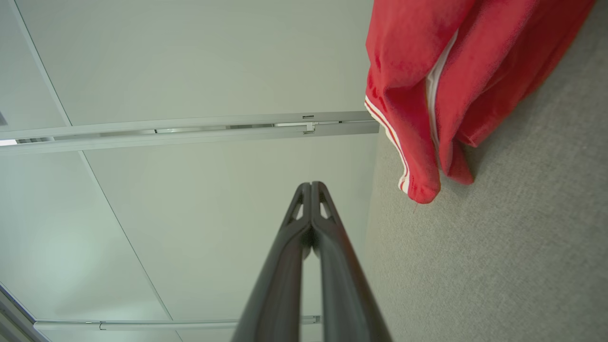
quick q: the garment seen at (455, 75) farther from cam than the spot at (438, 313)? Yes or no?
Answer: no
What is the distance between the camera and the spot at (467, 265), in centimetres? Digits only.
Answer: 18.2
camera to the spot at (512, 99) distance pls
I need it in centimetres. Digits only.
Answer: 11.9
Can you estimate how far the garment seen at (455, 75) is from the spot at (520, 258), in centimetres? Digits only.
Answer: 11.8
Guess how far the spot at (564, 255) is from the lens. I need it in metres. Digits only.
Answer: 0.114
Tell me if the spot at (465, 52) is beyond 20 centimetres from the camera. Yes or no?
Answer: no
